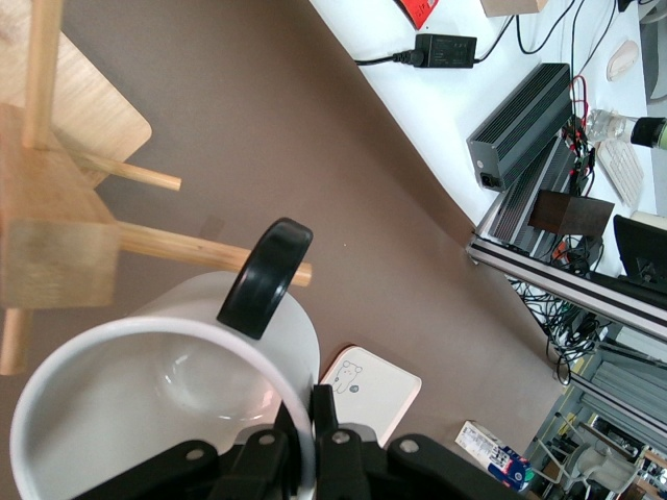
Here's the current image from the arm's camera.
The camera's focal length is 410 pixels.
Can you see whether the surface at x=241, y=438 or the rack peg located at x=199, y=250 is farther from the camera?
The rack peg located at x=199, y=250 is further.
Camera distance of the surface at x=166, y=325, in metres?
Roughly 0.124 metres from the viewpoint.
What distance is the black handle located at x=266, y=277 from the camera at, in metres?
0.139 metres or so.
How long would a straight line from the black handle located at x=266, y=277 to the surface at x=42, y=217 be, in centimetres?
Straight line: 7.9 centimetres.
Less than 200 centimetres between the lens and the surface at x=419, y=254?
Yes
